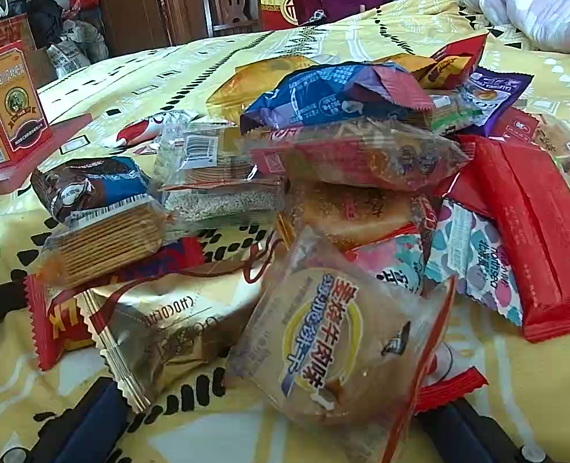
distance camera the spot at pixel (374, 173)
1: 8.5 centimeters 2: 12.4 centimeters 3: 18.1 centimeters
-> 2
Does the camera see the spot at pixel (308, 460) from a shorter distance than the spot at pixel (113, 36)?
1: No 2: Yes
-> 2
Checking: how far is the spot at pixel (270, 459) from my camera right now?
1: 7.6 centimeters 2: 26.9 centimeters 3: 14.3 centimeters
-> 1
Range to the spot at pixel (300, 117)?
1: 3.2 centimeters 2: 13.6 centimeters 3: 6.6 centimeters 4: 27.8 centimeters
-> 2
Of the spot at pixel (351, 278) and the spot at pixel (524, 264), is the latter farther from the camera?
1: No 2: Yes
-> 2
What's the 3D distance the spot at pixel (351, 278) to the spot at pixel (113, 36)?
1: 300.2 centimeters 2: 2588.4 centimeters 3: 1262.4 centimeters 4: 615.6 centimeters
-> 1
